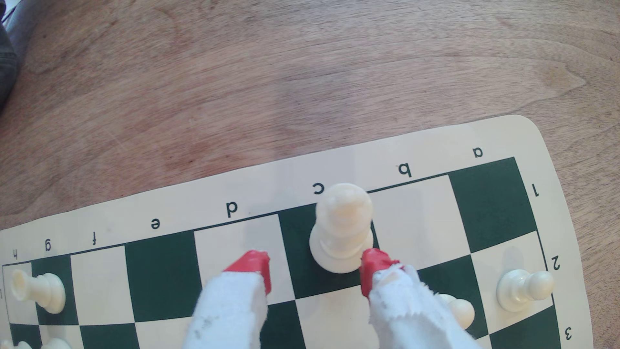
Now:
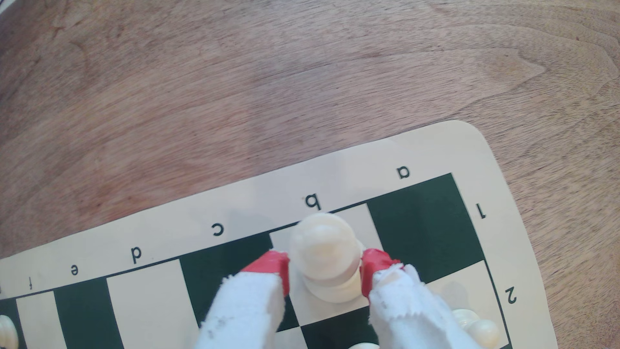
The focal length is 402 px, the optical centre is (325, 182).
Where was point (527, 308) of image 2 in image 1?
[567, 275]
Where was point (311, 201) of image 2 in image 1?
[403, 169]
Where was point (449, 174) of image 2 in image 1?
[513, 158]
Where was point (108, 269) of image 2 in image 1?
[197, 222]
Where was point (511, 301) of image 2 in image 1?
[555, 267]
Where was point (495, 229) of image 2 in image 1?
[546, 206]
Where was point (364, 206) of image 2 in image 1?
[446, 176]
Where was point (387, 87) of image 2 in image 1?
[465, 82]
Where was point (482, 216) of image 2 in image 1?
[536, 194]
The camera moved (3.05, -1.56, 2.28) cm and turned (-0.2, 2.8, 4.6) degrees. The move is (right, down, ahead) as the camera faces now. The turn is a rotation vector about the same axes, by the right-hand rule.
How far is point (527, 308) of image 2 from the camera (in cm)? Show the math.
Match in image 1: (567, 275)
Lens distortion: too large to triangulate
Depth by eye ~ 13.4 cm
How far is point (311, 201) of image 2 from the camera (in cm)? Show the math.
Match in image 1: (403, 169)
Lens distortion: small
With the camera's turn undone = (403, 169) rotated by (0.2, -2.8, -4.6) degrees = (381, 162)
Shift in x = 381 - 311 = 70 px
Pixels from centre = 381 - 325 = 56 px
Depth = (focal length * move right - pixels from centre * move ahead) / shift = (402 * 3.05 - 56 * 2.28) / 70 = (1226.1 - 127.68) / 70 = 1098.42 / 70 = 15.7 cm
